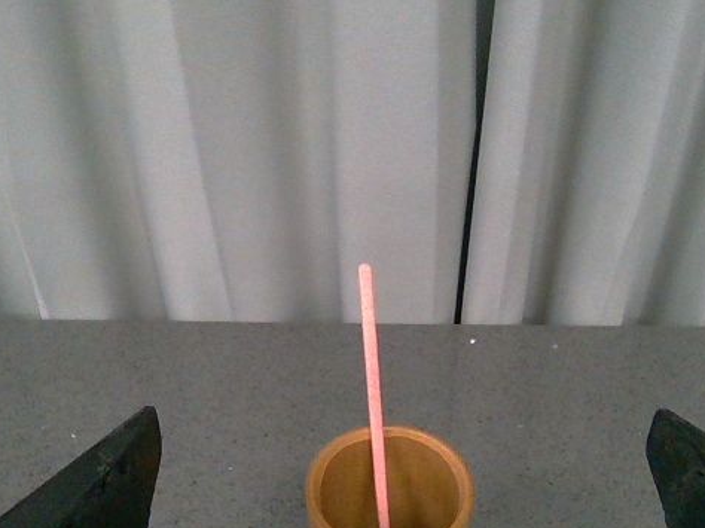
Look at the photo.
**If I'm looking through this camera, how far away is the single pinkish-red chopstick? Don't guess: give "missing" if it isn't shown.**
30.3 cm

**i need the depth for the point at <319, 147>**
58.1 cm

**Estimate how far from the lens the point at <484, 445> is.**
48.1 cm

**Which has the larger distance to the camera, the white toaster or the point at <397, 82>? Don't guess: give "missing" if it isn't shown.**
missing

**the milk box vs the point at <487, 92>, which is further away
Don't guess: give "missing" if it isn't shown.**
missing

